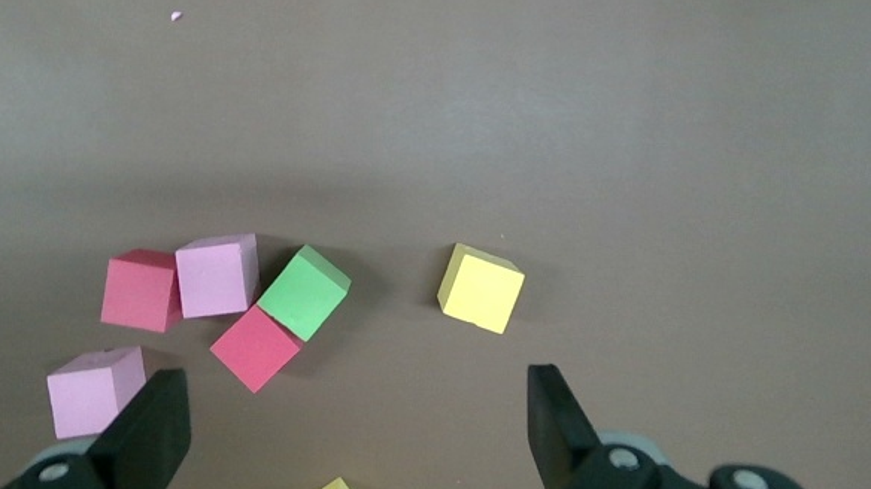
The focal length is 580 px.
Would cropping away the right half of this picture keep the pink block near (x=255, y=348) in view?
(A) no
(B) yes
B

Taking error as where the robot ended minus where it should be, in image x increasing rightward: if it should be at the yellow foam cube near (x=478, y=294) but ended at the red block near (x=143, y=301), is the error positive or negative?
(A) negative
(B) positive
A

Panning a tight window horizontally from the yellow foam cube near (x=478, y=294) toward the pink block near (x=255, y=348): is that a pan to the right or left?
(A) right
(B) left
B

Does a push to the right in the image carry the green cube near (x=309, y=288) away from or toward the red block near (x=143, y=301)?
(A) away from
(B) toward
A

